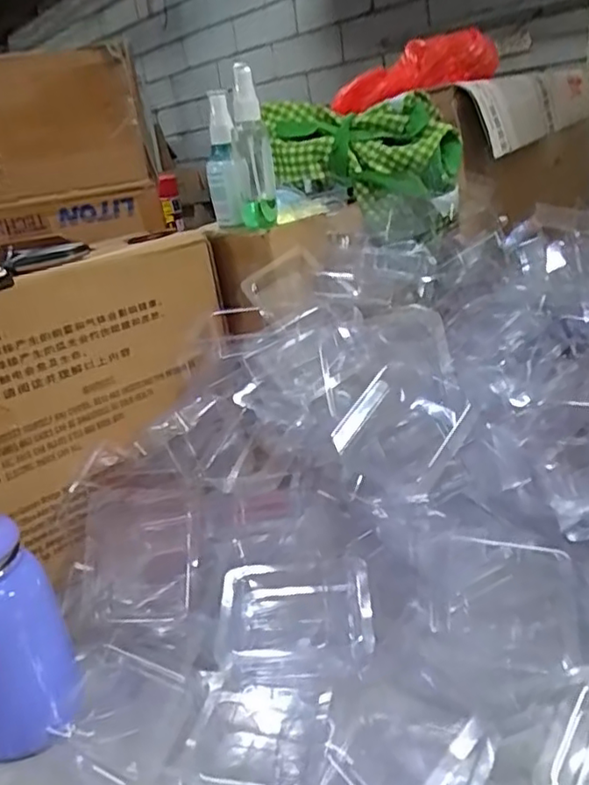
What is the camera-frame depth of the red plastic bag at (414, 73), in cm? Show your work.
Edge pixels: (330, 103), (498, 58)
True span parallel to the image plane: about 20.8 cm
Span in the image = sqrt((498 - 330)^2 + (103 - 58)^2) = 174 px
Focal length: about 620 px
Distance from the camera = focal length * true span / span in the image = 620 * 20.8 / 174 = 74.1 cm
